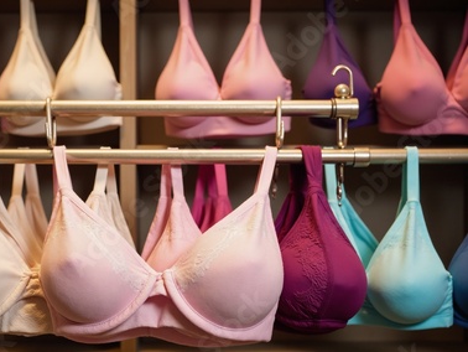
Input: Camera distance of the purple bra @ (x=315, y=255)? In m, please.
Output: 1.3 metres.
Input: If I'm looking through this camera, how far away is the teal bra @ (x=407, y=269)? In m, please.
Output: 1.4 metres.
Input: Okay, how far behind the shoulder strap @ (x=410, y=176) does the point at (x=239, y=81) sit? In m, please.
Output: 0.2 metres.
